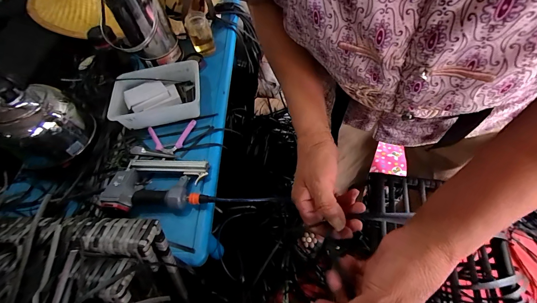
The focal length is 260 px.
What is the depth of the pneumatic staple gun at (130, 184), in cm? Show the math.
Edges: (98, 202), (208, 162)
Physical size ~ 30.2 cm
Size in pixels = sqrt((208 - 98)**2 + (202 - 162)**2) = 117 px
Depth = focal length * physical size / size in pixels = 260 * 30.2 / 117 = 67.1 cm
